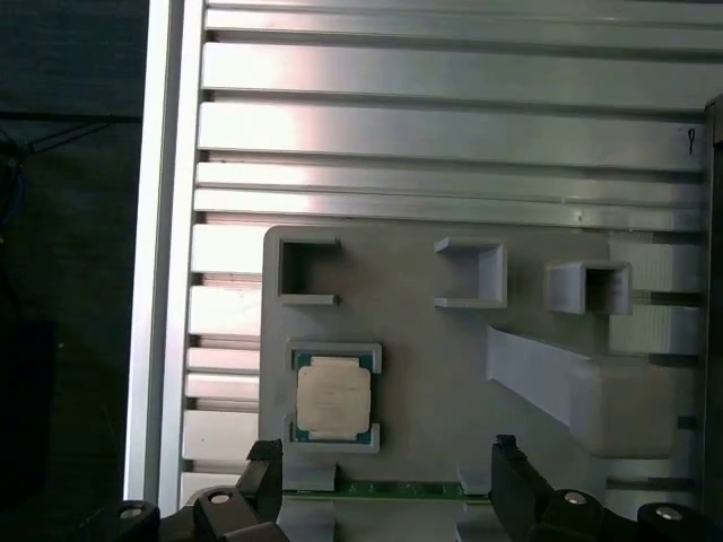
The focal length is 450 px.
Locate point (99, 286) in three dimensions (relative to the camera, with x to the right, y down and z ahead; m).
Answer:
(-0.671, 0.027, 1.152)

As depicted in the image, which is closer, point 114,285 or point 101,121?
point 101,121

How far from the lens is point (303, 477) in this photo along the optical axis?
0.262 m

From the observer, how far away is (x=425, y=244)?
281 millimetres

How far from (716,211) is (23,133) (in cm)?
133.1

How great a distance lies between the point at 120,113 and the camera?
1.176 meters

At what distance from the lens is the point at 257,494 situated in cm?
11.0

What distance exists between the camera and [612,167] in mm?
289

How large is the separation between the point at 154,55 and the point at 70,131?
97.5 cm

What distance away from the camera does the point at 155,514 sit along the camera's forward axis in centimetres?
9.7

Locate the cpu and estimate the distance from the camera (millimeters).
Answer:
(333,396), 263 millimeters

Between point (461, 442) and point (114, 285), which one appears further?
point (114, 285)

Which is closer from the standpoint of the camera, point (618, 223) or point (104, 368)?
point (618, 223)

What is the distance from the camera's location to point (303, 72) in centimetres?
29.1

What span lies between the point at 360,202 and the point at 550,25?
0.171 metres

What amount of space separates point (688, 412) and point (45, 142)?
1.303 metres

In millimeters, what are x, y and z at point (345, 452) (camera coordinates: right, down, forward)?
(-8, 105, 266)

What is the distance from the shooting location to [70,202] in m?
1.163
